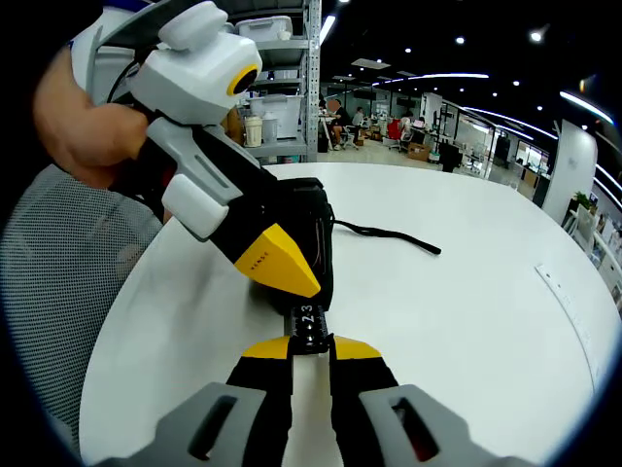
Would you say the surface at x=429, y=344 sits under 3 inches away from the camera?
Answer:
nope
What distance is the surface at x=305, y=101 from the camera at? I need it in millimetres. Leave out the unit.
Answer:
914
